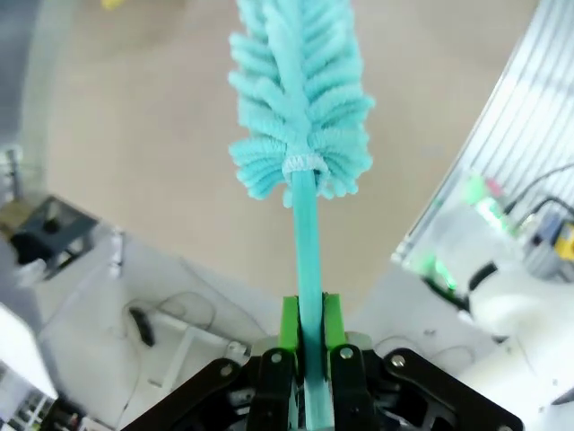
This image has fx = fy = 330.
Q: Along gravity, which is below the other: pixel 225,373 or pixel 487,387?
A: Pixel 487,387
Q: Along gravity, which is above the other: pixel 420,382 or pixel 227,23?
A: Pixel 420,382
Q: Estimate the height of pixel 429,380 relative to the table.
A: Around 34.9 cm
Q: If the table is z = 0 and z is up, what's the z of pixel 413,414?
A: Around 35.4 cm
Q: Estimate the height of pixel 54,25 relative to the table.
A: Around 0.0 cm
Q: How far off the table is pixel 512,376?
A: Around 22.5 cm
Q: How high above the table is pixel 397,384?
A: Around 34.7 cm
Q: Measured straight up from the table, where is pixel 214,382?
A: Around 35.1 cm
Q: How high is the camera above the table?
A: Around 40.5 cm
